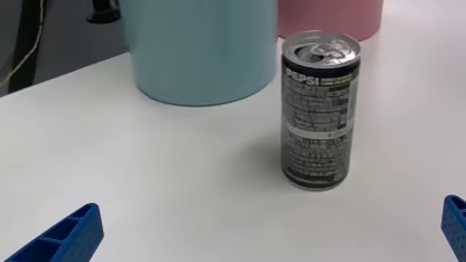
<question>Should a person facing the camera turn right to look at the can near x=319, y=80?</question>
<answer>no</answer>
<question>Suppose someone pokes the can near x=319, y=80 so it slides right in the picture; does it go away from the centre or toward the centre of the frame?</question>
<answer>away from the centre</answer>
